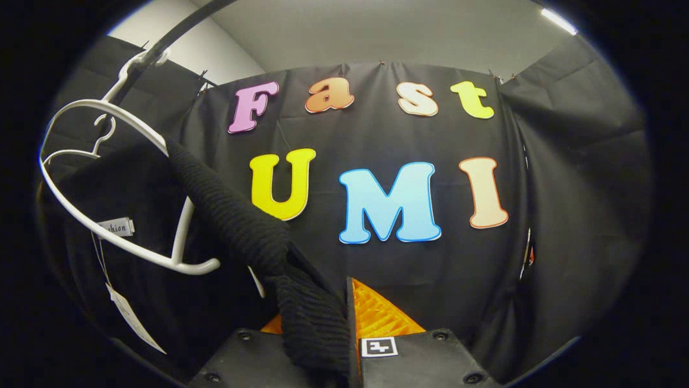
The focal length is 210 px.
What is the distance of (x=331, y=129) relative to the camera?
75.5 centimetres

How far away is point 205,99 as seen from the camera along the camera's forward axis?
0.909m

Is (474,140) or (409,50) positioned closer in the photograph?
(474,140)

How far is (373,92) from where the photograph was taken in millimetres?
792

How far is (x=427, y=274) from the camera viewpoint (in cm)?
55.5

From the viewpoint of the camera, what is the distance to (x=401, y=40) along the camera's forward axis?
5.007ft

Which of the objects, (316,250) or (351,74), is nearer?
(316,250)

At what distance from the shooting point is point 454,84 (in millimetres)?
750

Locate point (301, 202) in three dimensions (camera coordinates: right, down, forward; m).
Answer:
(-0.145, 0.031, 0.684)

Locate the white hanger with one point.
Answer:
[129, 246]

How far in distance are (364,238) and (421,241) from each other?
17.8 centimetres

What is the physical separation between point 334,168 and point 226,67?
1.999m

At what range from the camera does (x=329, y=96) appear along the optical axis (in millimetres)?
812

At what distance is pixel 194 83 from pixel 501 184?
1696mm

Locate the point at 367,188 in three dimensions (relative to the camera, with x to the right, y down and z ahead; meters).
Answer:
(0.075, -0.020, 0.661)

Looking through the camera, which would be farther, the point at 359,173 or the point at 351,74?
the point at 351,74

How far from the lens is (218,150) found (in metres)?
0.799

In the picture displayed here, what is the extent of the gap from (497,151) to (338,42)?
6.792 ft
